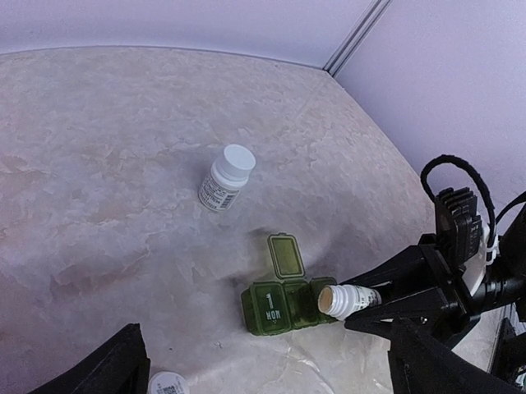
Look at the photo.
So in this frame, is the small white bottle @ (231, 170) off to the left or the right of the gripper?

Left.

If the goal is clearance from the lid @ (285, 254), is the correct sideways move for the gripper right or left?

Left.

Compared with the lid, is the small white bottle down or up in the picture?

Up.

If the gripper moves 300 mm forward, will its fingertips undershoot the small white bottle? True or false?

False.

